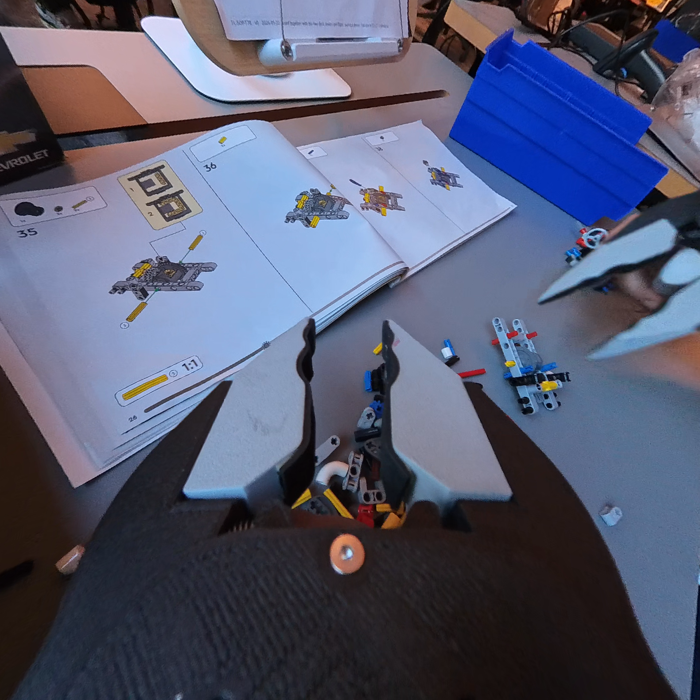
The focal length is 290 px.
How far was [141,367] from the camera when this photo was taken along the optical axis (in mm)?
177

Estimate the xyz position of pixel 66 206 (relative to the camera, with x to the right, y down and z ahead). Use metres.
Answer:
(-0.202, -0.102, 0.209)

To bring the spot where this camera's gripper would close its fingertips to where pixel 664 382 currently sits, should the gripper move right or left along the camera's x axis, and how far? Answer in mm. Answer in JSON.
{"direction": "right", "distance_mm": 360}

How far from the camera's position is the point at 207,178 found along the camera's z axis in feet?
0.791

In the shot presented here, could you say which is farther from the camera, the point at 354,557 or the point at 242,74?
the point at 242,74

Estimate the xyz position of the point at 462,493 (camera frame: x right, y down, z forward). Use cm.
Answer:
(2.4, 3.1, 6.3)

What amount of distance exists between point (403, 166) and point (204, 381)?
1.150 ft

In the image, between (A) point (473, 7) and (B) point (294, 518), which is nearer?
(B) point (294, 518)

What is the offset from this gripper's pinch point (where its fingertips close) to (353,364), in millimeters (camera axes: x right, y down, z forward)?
(3, 26, 72)

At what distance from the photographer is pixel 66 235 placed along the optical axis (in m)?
0.199

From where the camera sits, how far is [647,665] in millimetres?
42

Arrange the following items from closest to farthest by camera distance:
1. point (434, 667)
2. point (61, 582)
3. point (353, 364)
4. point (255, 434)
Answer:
point (434, 667) < point (255, 434) < point (61, 582) < point (353, 364)

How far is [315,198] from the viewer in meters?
0.254

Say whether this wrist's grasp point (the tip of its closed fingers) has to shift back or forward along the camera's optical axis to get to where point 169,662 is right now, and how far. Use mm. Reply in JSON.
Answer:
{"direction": "back", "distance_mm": 113}

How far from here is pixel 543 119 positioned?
0.394m

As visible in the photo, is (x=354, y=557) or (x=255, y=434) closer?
(x=354, y=557)

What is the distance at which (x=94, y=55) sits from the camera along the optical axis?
296 millimetres

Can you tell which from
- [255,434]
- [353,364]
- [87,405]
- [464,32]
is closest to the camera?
[255,434]

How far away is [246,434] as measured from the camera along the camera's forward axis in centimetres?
7.6

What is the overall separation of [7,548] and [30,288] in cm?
14.1

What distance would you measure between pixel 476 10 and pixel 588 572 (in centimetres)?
96.0

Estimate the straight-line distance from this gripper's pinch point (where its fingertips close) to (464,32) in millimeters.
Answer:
824

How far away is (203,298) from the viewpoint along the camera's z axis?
0.207m

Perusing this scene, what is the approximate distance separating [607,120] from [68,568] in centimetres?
83.3

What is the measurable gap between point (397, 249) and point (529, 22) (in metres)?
0.808

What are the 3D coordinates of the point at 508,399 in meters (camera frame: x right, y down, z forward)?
(0.137, 0.043, 0.255)

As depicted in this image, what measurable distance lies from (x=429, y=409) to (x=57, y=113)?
15.06 inches
